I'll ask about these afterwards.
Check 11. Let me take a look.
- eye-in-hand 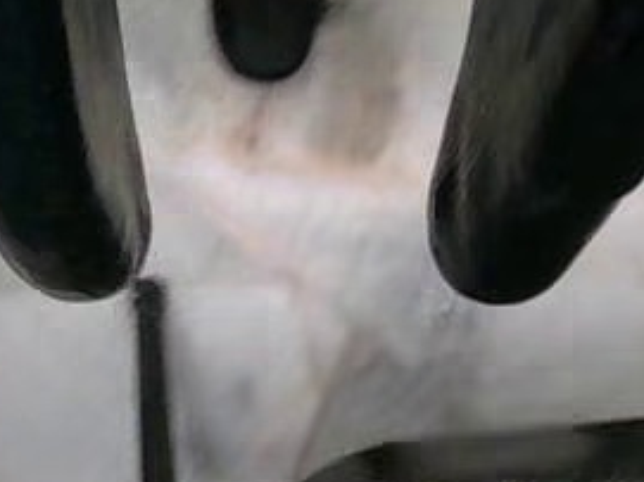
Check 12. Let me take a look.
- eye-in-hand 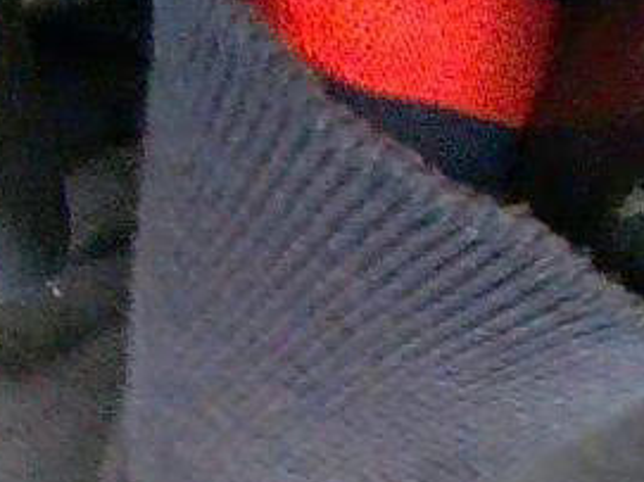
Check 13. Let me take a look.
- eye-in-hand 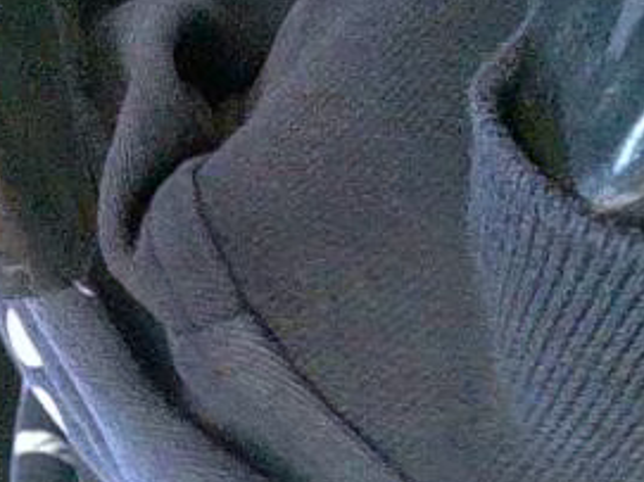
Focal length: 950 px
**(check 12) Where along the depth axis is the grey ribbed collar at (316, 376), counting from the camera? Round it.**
8 cm

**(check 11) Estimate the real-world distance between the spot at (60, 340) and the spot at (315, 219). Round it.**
19 cm

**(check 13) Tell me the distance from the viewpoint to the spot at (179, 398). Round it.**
11 cm

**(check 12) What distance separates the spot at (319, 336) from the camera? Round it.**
8 cm

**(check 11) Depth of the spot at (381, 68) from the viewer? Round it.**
65 cm

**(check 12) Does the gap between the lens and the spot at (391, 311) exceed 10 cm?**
no

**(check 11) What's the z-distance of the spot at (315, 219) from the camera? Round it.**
65 cm

